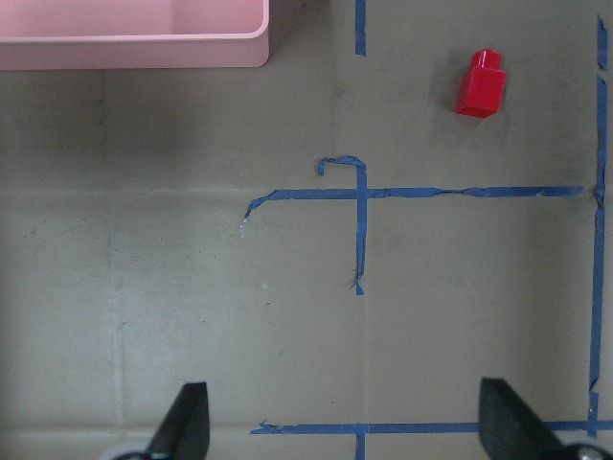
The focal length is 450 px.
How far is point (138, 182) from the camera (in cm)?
44.4
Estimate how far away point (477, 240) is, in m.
0.446
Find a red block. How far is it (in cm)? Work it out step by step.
Pixel: (480, 100)
Edge pixels: (475, 116), (491, 50)
Size in pixels = sqrt((491 - 475)^2 + (116 - 50)^2) = 68 px
Actual size: about 6.1 cm
Distance from the camera = focal length * actual size / size in pixels = 450 * 6.1 / 68 = 40.4 cm
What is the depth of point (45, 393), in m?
0.457
